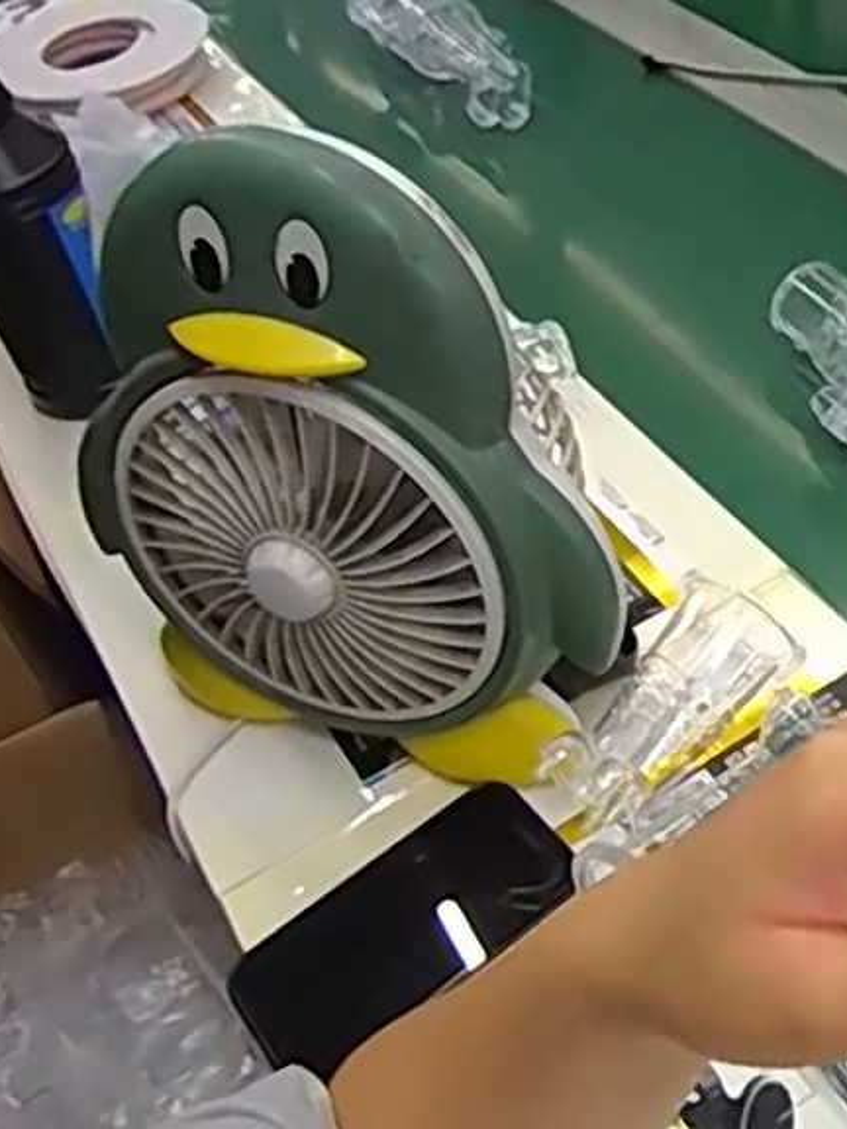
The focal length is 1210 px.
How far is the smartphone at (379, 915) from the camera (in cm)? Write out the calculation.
Opposite edges: (256, 1038), (548, 824)
Physical size parallel to the image plane: about 16.0 cm
Apparent size = sqrt((548 - 256)^2 + (1038 - 824)^2) = 362 px
Distance = focal length * physical size / apparent size = 1210 * 16.0 / 362 = 53.5 cm
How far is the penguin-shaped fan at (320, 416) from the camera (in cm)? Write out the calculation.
Opposite edges: (176, 140), (468, 784)
Physical size parallel to the image plane: about 29.7 cm
Apparent size = sqrt((468 - 176)^2 + (784 - 140)^2) = 707 px
Distance = focal length * physical size / apparent size = 1210 * 29.7 / 707 = 50.8 cm
